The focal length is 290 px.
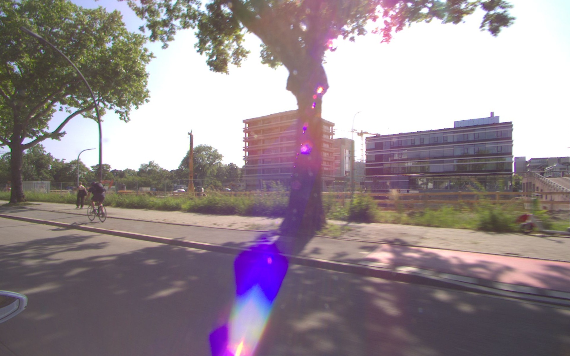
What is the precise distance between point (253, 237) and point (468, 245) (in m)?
5.52

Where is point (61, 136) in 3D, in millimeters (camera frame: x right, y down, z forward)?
(-18225, -3711, 23708)

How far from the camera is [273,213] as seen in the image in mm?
13325

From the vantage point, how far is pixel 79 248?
7548mm

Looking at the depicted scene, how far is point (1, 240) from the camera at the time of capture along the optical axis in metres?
8.52

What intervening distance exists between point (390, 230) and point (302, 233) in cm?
279

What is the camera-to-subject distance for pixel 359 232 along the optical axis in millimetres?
8687

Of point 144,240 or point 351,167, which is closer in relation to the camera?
point 144,240

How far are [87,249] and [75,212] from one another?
10745 mm

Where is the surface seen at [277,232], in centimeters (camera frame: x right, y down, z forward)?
(-25, 143, 884)

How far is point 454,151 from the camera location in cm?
7932

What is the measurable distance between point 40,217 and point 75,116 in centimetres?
1586

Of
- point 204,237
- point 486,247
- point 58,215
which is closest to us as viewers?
point 486,247

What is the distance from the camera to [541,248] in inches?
264

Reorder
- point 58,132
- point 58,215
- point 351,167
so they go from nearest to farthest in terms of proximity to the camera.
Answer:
point 351,167
point 58,215
point 58,132

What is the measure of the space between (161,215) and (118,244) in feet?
21.2

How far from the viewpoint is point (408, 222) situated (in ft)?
34.9

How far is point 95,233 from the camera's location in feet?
33.6

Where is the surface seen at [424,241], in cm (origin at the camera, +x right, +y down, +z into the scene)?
(362, 144, 759)

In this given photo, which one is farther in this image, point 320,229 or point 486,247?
point 320,229

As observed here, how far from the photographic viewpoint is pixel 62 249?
7.31 meters

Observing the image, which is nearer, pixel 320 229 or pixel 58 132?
pixel 320 229

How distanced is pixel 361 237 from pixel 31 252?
26.8 ft
